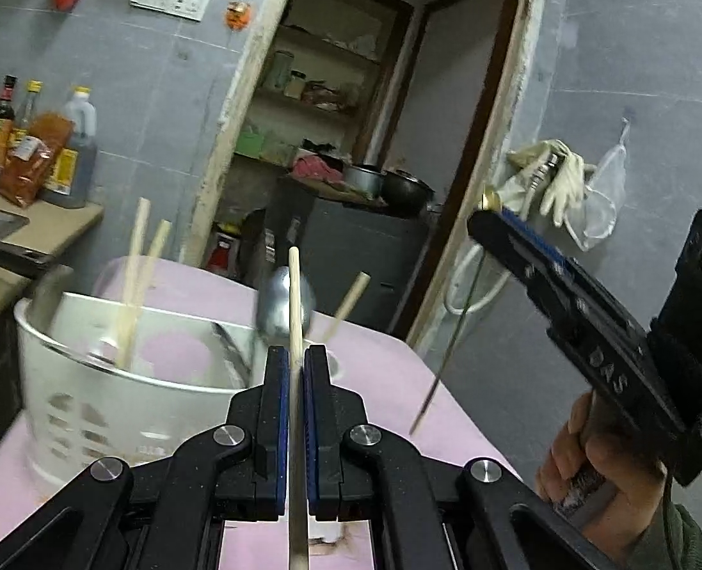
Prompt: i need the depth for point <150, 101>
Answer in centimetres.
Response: It's 70.2 cm away.

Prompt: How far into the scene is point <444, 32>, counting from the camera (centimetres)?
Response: Estimated at 165.6 cm.

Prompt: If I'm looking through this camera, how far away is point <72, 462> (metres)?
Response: Somewhere near 0.166 m.

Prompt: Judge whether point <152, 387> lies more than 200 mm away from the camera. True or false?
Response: false

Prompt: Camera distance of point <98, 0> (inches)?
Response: Depth: 21.9 in.

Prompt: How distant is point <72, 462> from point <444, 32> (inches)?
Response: About 83.8 in, straight-line.

